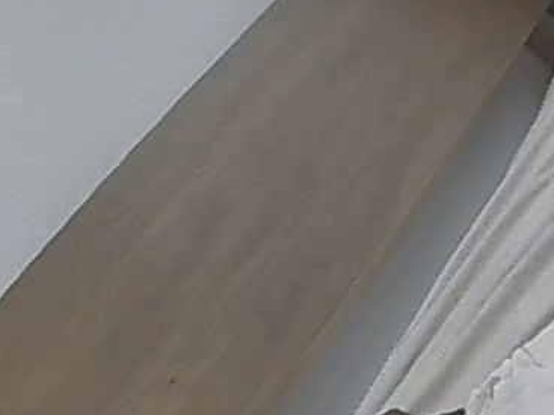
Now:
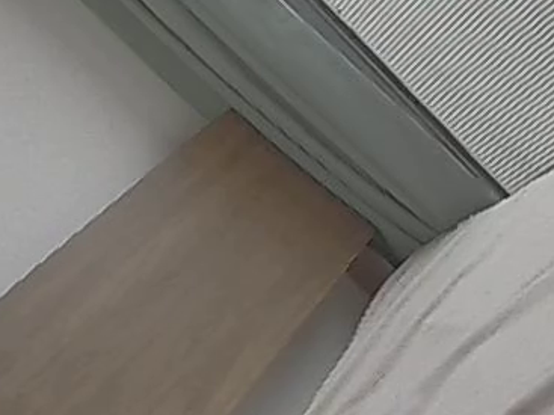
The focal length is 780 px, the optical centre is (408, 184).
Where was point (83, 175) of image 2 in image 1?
out of view
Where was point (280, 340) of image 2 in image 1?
[469, 112]
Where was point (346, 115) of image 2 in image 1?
out of view
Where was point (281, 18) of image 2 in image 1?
out of view
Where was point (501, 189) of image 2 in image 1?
out of view
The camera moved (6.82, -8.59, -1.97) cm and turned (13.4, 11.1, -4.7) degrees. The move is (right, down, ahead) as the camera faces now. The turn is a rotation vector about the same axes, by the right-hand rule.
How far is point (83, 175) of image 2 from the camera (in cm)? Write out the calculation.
In image 1: out of view, so can't triangulate
Depth ≈ 136.2 cm
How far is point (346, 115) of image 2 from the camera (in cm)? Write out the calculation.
In image 1: out of view, so can't triangulate
Depth ≈ 142.5 cm
